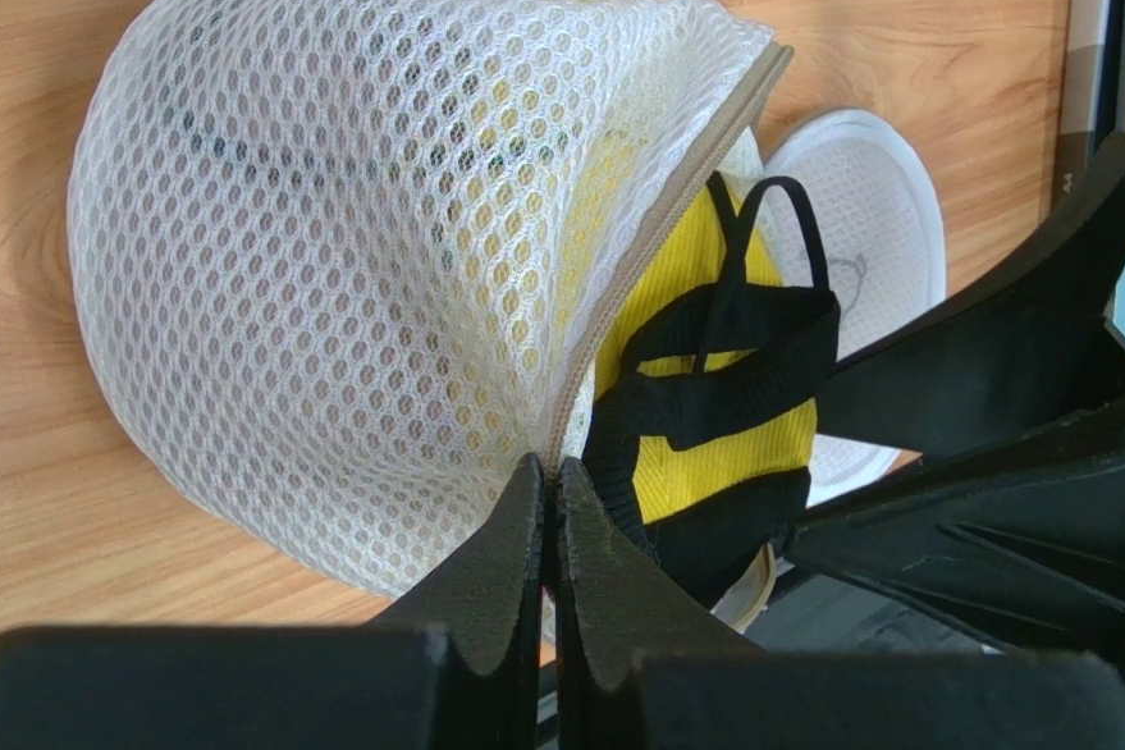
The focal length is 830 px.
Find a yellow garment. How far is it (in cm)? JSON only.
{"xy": [689, 475], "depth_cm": 20.9}
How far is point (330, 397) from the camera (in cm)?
15.4
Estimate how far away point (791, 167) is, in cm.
31.2
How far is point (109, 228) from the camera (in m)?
0.165
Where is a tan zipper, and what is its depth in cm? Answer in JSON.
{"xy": [745, 101], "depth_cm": 13.3}
